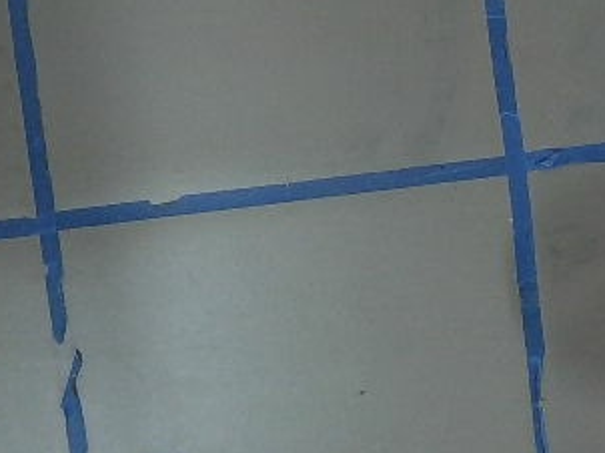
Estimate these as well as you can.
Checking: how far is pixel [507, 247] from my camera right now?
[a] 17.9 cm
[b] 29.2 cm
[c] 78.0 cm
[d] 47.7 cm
d
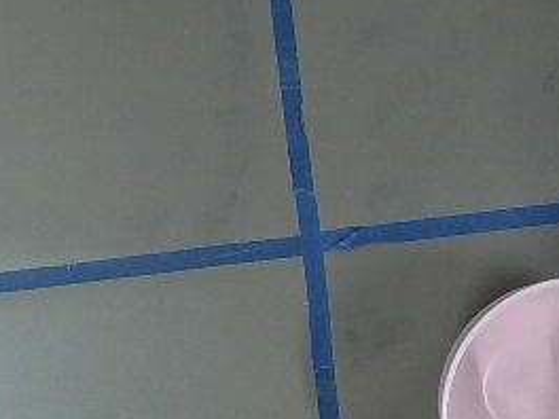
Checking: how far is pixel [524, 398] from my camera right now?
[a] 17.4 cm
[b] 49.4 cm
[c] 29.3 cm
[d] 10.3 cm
b
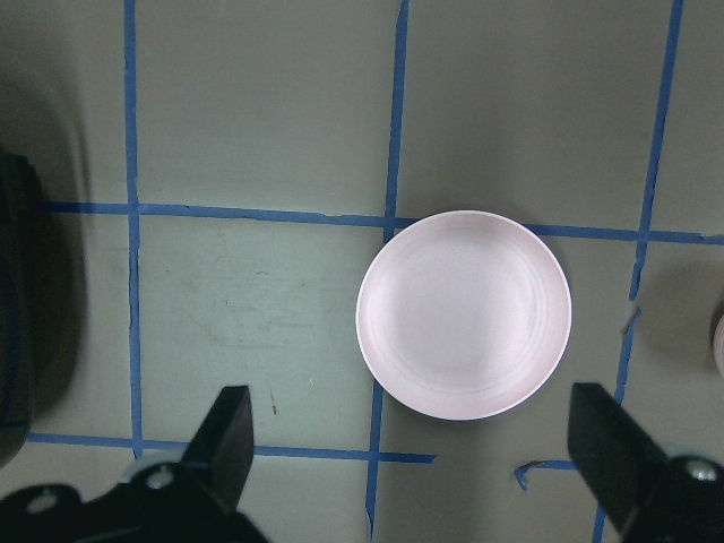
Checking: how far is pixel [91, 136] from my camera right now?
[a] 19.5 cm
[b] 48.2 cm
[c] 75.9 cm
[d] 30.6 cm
b
